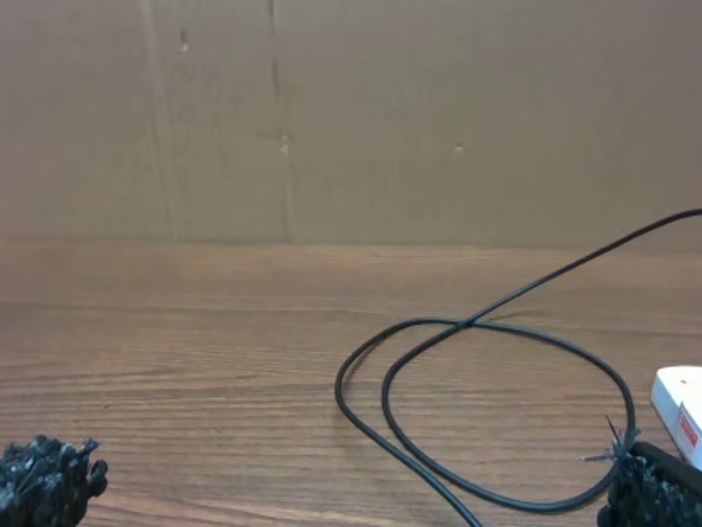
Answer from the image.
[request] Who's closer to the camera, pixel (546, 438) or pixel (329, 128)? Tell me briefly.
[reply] Between pixel (546, 438) and pixel (329, 128), the one more in the foreground is pixel (546, 438).
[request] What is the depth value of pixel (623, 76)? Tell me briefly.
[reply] Pixel (623, 76) is at a depth of 53.7 cm.
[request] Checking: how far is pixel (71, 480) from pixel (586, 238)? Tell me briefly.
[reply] As the crow flies, pixel (71, 480) to pixel (586, 238) is 60.4 cm.
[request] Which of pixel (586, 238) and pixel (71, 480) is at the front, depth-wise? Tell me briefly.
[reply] Of pixel (586, 238) and pixel (71, 480), the shallower in depth is pixel (71, 480).
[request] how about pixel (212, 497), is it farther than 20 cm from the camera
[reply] Yep
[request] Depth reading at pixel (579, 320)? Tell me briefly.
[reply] Seen from the camera, pixel (579, 320) lies at a depth of 47.6 cm.
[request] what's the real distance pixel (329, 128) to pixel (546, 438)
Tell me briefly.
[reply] The 3D distance between pixel (329, 128) and pixel (546, 438) comes to 39.0 cm.
